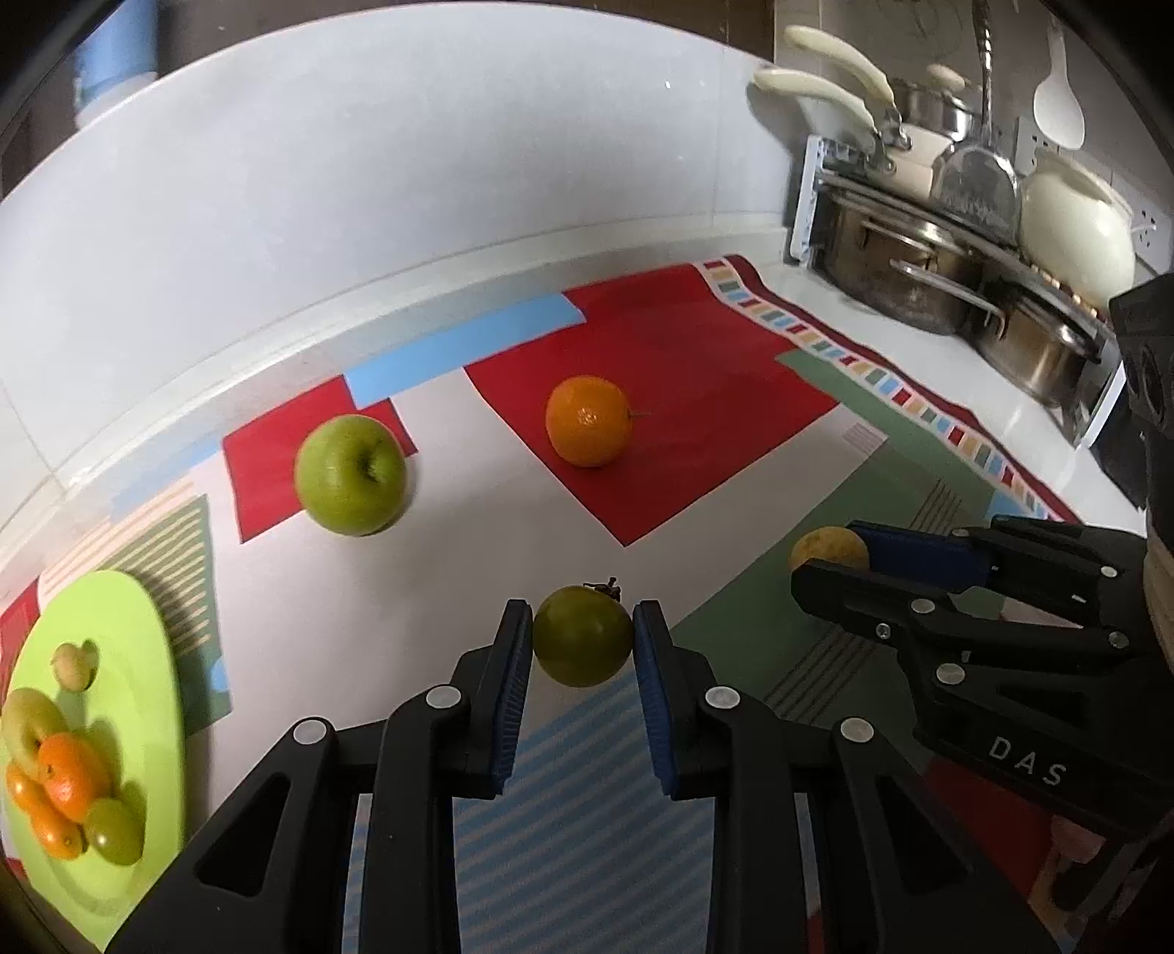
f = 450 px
**Sliding the orange at x=588, y=415 straight sideways in the image until it meets the yellowish fruit at x=833, y=544, which direction would it travel: right or left?
Options: left | right**
right

**If someone pokes the right side of the yellowish fruit at x=833, y=544 from the camera's perspective, does it slide farther or closer with respect to the orange at x=588, y=415?
Options: closer | farther**
closer

